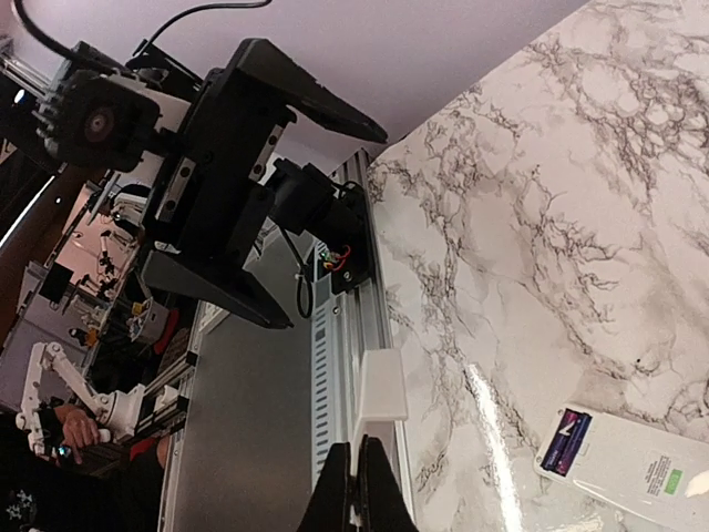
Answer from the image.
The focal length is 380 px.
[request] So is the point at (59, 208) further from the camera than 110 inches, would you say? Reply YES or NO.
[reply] YES
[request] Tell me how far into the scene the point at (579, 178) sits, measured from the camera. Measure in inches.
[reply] 12.5
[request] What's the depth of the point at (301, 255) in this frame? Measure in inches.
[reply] 25.6
